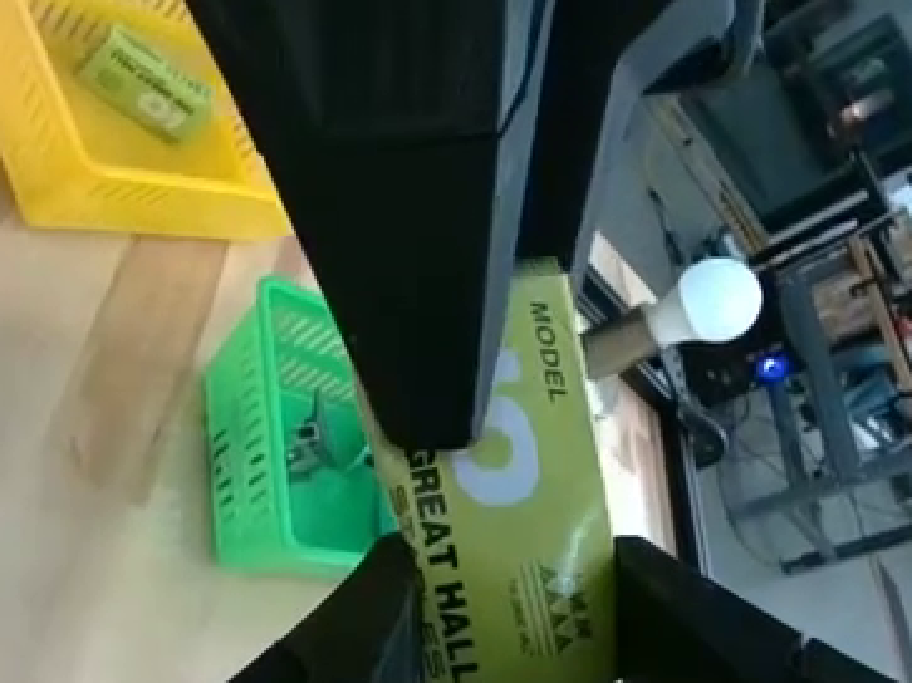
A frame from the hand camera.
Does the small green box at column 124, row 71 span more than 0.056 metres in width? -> No
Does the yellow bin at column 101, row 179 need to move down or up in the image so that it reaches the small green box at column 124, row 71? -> Up
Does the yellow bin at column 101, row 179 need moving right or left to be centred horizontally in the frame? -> Right
